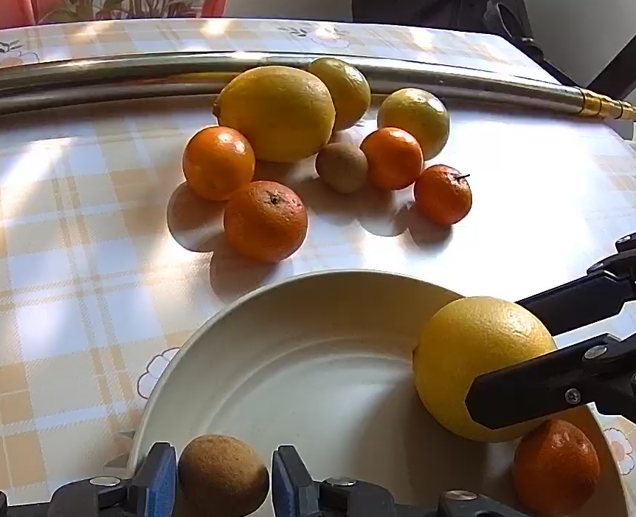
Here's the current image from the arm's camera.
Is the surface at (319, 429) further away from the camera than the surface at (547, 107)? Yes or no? no
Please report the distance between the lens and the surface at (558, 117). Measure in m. 0.520 metres
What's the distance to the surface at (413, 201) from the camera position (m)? 0.329 metres
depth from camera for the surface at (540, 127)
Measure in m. 0.482 metres
